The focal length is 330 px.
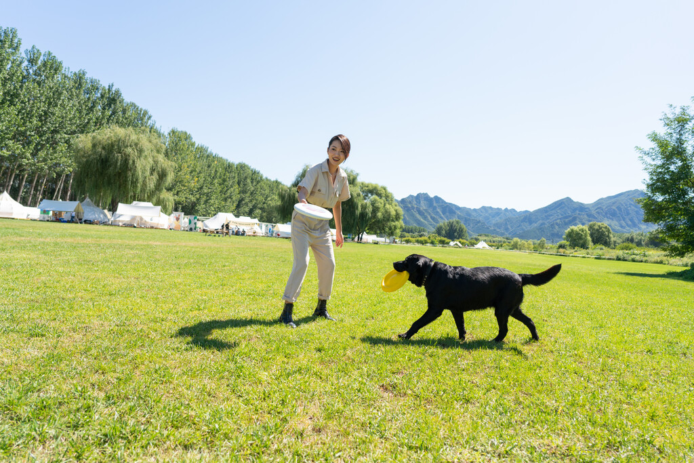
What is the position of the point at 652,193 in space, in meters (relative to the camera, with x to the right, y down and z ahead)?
(21.83, -2.71, 23.75)

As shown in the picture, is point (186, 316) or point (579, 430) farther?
point (186, 316)

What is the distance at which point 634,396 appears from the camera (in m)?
2.80

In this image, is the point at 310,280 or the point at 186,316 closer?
the point at 186,316

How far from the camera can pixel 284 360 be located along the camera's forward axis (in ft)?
10.2

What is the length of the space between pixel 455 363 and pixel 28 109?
5150 cm

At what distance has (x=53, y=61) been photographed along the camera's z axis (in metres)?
40.6

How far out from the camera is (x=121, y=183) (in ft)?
119

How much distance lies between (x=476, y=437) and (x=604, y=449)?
2.60 ft

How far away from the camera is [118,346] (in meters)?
3.21

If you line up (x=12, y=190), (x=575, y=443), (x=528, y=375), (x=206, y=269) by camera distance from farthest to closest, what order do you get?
(x=12, y=190), (x=206, y=269), (x=528, y=375), (x=575, y=443)

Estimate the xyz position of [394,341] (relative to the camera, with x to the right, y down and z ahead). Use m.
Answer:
(0.56, 1.32, 3.97)

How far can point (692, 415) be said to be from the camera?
250 cm

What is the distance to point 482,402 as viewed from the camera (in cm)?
254

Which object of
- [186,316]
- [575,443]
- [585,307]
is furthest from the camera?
[585,307]

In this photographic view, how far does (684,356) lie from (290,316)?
5013 mm

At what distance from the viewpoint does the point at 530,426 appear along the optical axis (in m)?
2.28

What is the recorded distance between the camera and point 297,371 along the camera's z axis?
289 cm

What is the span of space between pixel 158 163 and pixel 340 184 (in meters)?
41.2

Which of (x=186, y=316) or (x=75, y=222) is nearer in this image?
(x=186, y=316)

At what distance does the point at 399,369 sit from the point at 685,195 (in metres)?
29.6

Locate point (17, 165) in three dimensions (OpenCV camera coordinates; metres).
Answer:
(-39.84, -7.94, 40.22)

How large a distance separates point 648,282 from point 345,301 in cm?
1589
